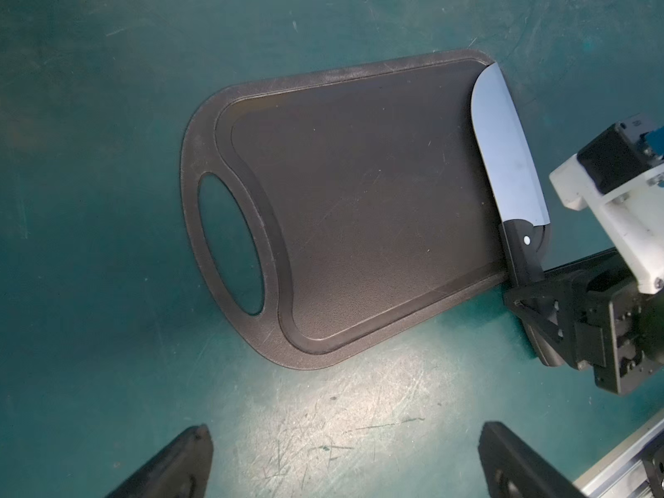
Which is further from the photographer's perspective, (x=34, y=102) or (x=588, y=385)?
(x=588, y=385)

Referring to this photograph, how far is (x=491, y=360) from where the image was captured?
0.780 ft

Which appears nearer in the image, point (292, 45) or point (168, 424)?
point (168, 424)

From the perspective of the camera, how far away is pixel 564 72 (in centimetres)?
28.6

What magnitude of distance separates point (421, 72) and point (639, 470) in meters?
0.44

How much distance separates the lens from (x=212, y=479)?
0.598 feet

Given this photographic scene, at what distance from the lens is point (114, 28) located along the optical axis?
196 millimetres

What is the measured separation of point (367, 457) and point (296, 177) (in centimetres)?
20.6

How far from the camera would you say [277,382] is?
0.646 ft

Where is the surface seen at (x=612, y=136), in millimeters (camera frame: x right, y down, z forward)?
(158, -59, 151)

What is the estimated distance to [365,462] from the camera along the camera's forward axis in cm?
20.5

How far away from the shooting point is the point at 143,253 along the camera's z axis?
187 mm

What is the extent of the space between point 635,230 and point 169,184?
0.29 m

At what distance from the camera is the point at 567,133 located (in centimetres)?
28.0

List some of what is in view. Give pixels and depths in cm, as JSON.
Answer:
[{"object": "green tabletop", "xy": [82, 388], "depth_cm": 17.3}, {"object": "knife", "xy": [506, 147], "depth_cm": 25.3}, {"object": "cutting board", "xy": [363, 194], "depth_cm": 22.3}]

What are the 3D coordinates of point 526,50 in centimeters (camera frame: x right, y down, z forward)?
(19.6, -18.5, 27.7)

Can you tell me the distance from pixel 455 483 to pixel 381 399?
0.10 meters

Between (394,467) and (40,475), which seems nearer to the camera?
(40,475)
